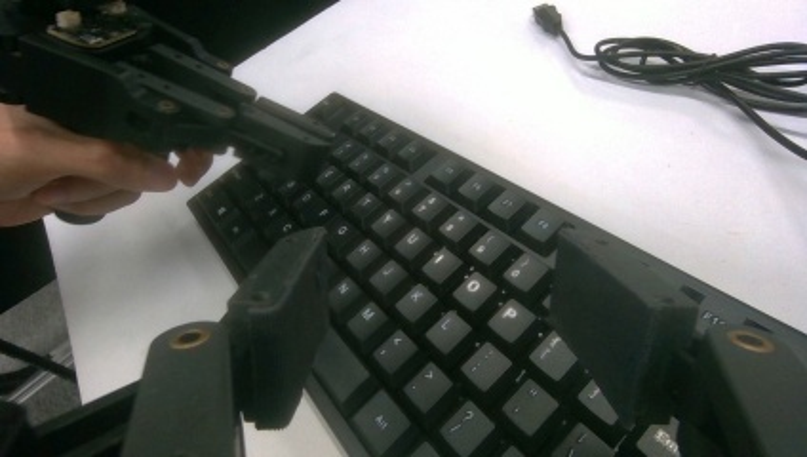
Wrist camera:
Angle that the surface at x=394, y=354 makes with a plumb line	89 degrees
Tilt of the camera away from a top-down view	43 degrees
